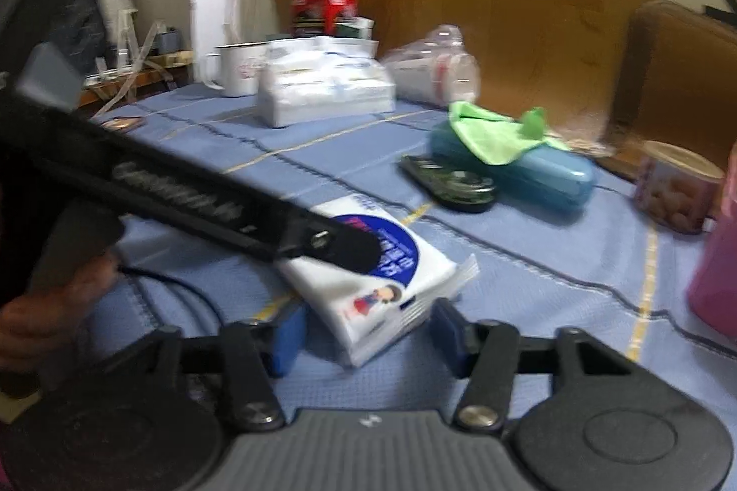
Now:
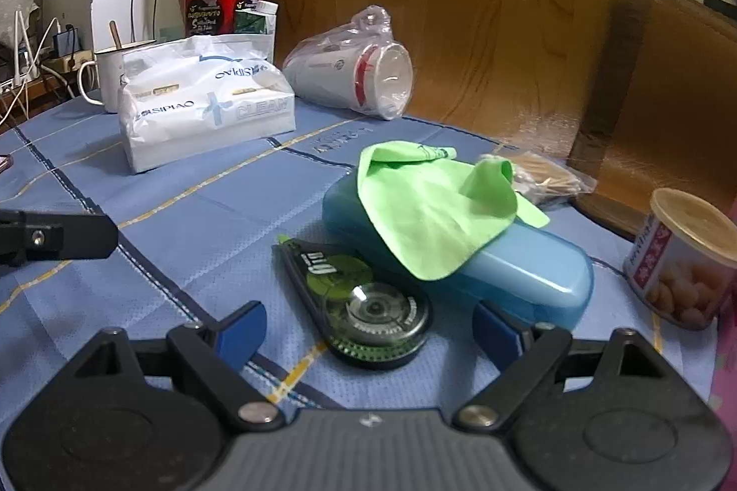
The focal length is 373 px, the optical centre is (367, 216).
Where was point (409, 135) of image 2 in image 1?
hidden
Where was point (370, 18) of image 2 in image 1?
[444, 34]
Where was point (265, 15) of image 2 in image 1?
[361, 28]
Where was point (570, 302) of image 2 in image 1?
[581, 179]
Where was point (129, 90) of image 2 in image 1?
[273, 68]
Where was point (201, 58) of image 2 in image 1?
[325, 52]
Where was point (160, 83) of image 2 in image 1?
[297, 66]
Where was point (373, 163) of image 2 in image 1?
[460, 115]
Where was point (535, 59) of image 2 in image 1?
[573, 67]
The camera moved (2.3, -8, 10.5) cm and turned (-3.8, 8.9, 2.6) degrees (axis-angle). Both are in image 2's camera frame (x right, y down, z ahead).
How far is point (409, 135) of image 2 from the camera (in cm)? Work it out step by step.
Same point in image 1: hidden, so can't triangulate
Estimated depth ≈ 36.2 cm
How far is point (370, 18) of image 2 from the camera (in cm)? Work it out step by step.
Same point in image 1: (444, 34)
Lens distortion: too large to triangulate
Estimated depth ≈ 41.0 cm
